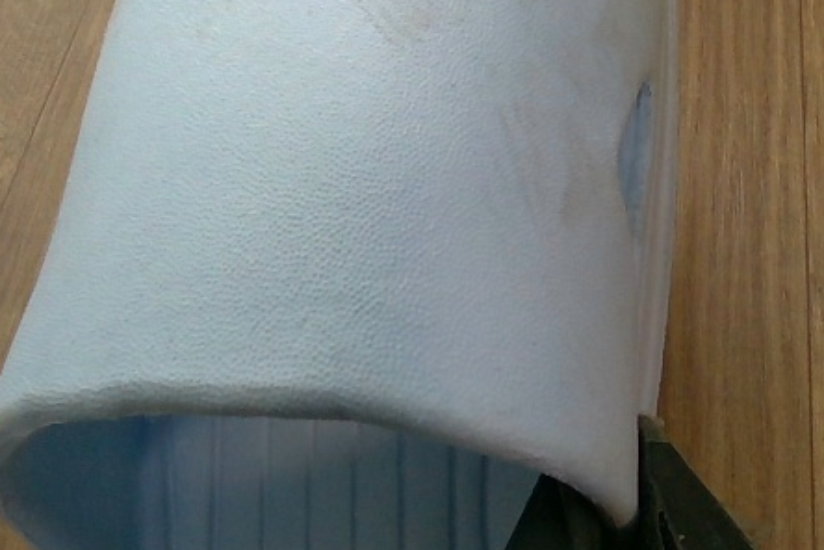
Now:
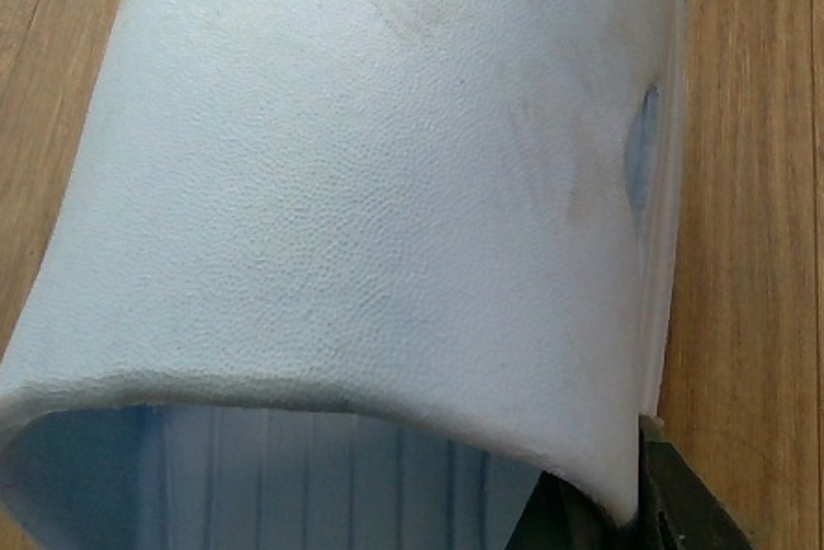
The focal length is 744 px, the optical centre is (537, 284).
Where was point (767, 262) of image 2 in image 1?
[761, 393]
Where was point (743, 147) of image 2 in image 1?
[737, 272]
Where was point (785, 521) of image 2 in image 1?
out of view
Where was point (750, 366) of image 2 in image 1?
[745, 502]
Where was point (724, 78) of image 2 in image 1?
[718, 201]
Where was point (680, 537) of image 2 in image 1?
on the gripper
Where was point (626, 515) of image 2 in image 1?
on the gripper
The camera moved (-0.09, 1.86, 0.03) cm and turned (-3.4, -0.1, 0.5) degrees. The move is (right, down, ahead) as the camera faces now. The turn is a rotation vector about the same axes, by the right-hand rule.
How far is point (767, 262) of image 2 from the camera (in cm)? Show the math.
In image 1: (761, 393)
Lens distortion: small
Without the rotation = (761, 393) rotated by (3.4, 0.1, -0.5) degrees = (762, 346)
Parallax in y = 346 − 262 = 84 px
Pixels from centre = 346 − 284 = 62 px
Depth = (focal length × move down − pixels from centre × move ahead) / parallax = (744 × 1.86 − 62 × 0.03) / 84 = (1383.84 − 1.86) / 84 = 1381.98 / 84 = 16.5 cm
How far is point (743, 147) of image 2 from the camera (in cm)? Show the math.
In image 1: (737, 272)
Lens distortion: small
Without the rotation = (737, 272) rotated by (3.4, 0.1, -0.5) degrees = (739, 226)
Parallax in y = 226 − 147 = 79 px
Pixels from centre = 226 − 284 = -58 px
Depth = (focal length × move down − pixels from centre × move ahead) / parallax = (744 × 1.86 − (-58) × 0.03) / 79 = (1383.84 − (-1.74)) / 79 = 1385.58 / 79 = 17.5 cm
